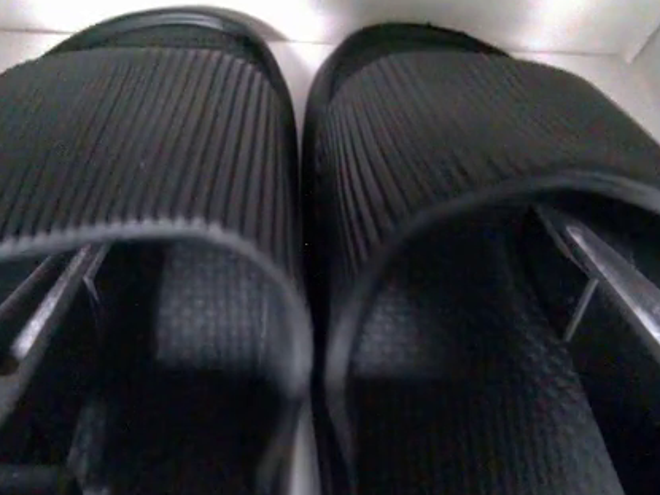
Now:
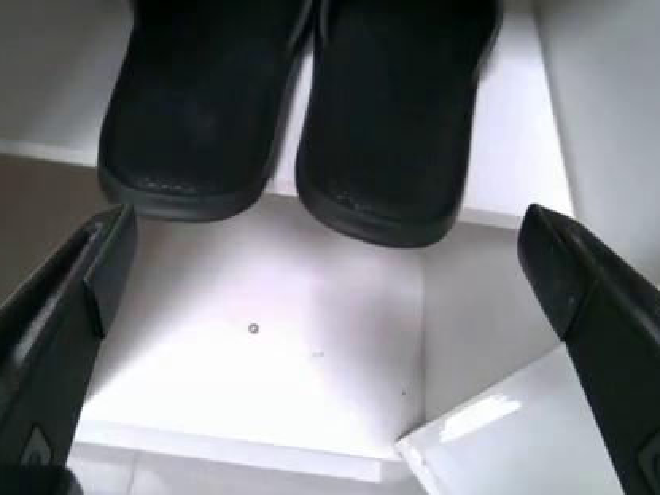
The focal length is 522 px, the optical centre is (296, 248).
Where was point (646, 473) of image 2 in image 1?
on the gripper
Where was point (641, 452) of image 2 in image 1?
on the gripper
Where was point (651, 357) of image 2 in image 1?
on the gripper
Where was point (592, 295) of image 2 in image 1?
on the gripper
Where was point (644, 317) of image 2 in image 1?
on the gripper
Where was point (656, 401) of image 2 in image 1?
on the gripper
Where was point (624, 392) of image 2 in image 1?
on the gripper
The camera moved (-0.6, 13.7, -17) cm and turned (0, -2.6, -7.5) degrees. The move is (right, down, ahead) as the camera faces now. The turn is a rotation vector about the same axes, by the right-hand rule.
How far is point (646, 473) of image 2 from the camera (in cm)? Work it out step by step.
Match in image 1: it moves with the camera, so can't triangulate
Estimated depth: about 8.9 cm
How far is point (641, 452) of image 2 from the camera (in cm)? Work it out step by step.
Match in image 1: it moves with the camera, so can't triangulate
Estimated depth: about 9.2 cm
